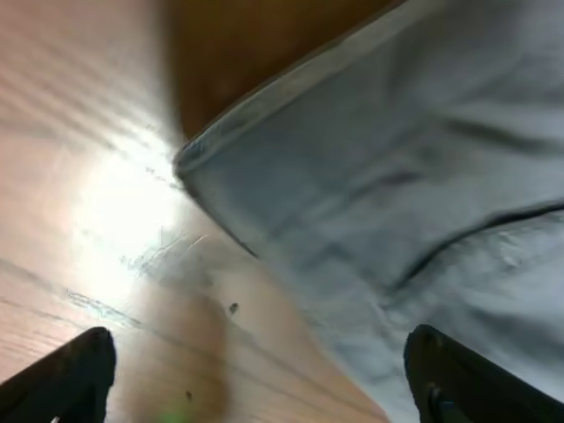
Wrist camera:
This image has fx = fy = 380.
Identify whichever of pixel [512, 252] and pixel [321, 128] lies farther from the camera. Pixel [512, 252]
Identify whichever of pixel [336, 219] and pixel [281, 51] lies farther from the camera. Pixel [336, 219]
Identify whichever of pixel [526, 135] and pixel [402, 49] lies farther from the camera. Pixel [526, 135]
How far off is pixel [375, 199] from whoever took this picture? About 17.4 centimetres
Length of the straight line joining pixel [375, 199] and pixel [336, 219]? About 1.9 centimetres
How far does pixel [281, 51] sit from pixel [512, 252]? About 15.3 centimetres
